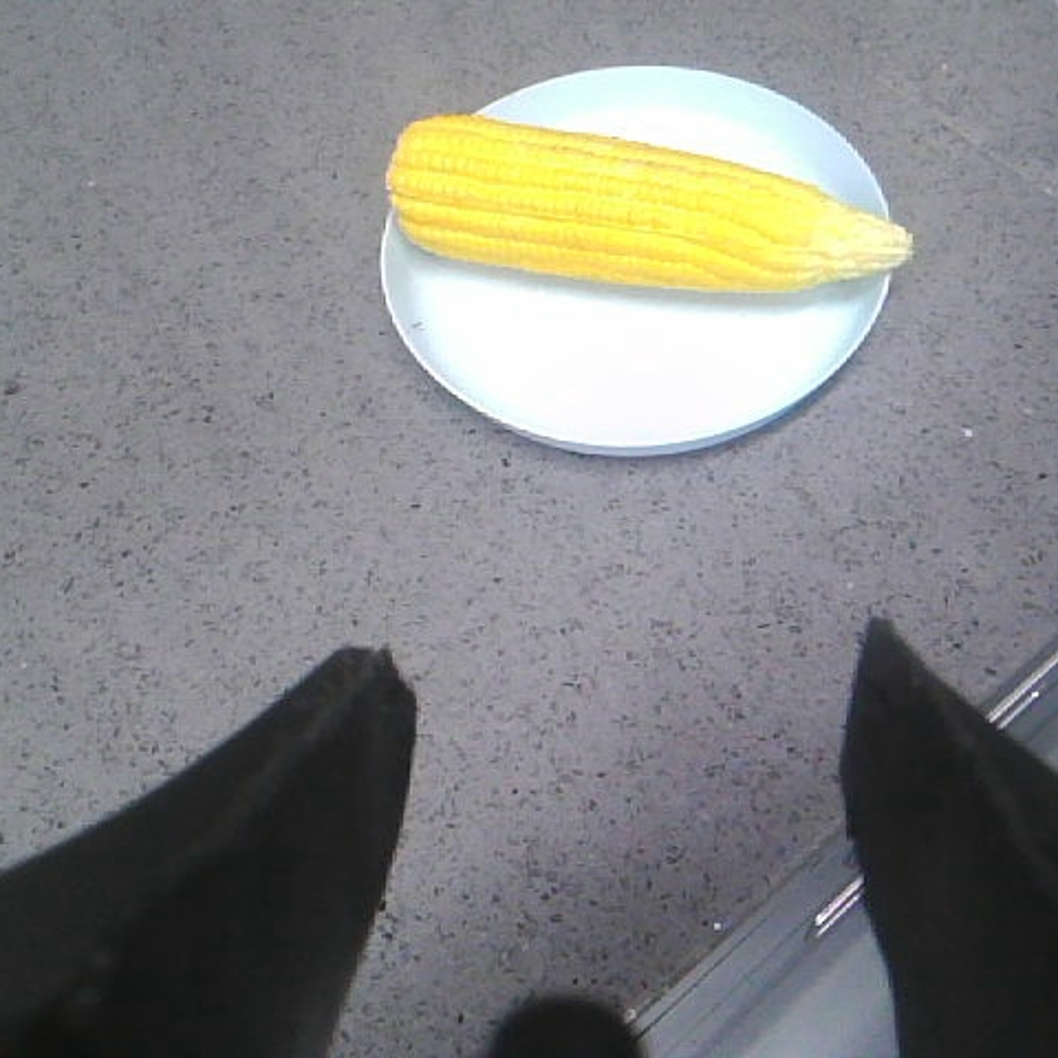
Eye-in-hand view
the corn near x=486, y=188 real width	46mm
the corn near x=486, y=188 max extent	179mm
distance camera to the plate near x=598, y=369	379mm
dist the plate near x=598, y=369 to the corn near x=486, y=188	72mm
